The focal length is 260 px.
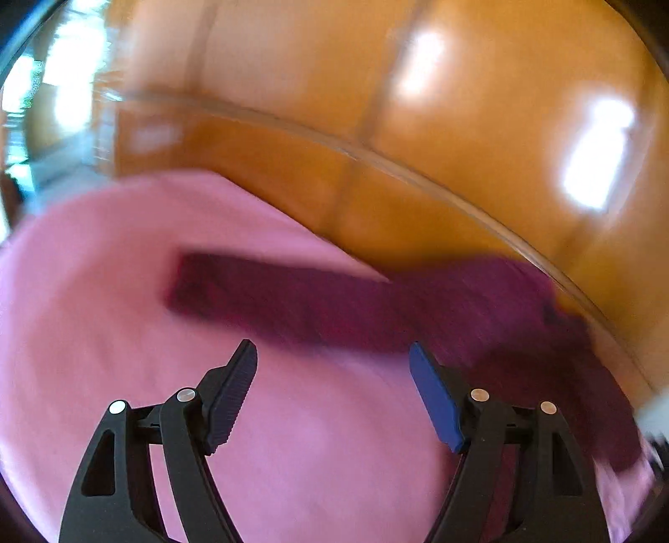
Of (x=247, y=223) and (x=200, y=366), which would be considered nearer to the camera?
(x=200, y=366)

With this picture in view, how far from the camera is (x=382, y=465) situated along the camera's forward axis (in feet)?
0.581

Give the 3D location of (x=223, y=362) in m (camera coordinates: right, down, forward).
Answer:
(-0.101, 0.077, 0.210)

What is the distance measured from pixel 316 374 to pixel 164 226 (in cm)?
27.6

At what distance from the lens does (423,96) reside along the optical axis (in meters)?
0.290

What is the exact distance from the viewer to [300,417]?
0.193m

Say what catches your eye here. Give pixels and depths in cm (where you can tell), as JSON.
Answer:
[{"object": "dark red knitted sweater", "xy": [439, 309]}, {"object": "glossy wooden headboard", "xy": [376, 104], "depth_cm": 32.9}, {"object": "bright doorway", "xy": [25, 104]}, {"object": "pink sheet", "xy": [104, 313]}]

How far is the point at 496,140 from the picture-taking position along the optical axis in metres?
0.272

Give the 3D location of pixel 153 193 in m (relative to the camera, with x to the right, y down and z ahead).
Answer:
(-0.296, -0.137, 0.327)

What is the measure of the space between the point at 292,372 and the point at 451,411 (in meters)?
0.175

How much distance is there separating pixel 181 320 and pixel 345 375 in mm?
171

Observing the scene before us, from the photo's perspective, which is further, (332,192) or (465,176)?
(332,192)

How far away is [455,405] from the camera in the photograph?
0.231ft

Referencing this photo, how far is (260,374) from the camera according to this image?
21.2 centimetres

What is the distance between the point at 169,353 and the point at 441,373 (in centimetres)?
22.3

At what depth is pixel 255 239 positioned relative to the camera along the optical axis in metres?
0.341

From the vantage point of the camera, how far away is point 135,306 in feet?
0.683

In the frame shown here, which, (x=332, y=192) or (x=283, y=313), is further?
(x=332, y=192)
